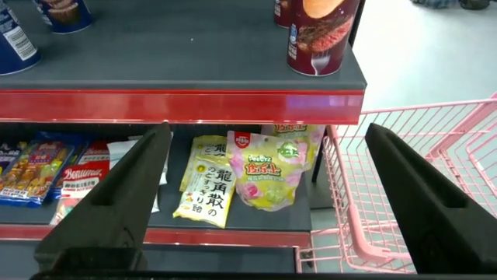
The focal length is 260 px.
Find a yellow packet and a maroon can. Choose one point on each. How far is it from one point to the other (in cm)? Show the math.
Yellow packet: at (207, 194), depth ≈ 63.7 cm
Maroon can: at (321, 19), depth ≈ 24.9 cm
Offset in the image plane ≈ 30.4 cm
Depth offset = 63.7 - 24.9 = 38.8 cm
Distance = √(offset in the image plane² + depth offset²) = √(30.4² + 38.8²) = 49.3 cm
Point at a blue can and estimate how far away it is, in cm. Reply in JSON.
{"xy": [66, 15], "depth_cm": 38.0}
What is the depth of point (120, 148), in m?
0.700
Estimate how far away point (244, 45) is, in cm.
34.8
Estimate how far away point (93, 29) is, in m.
0.409
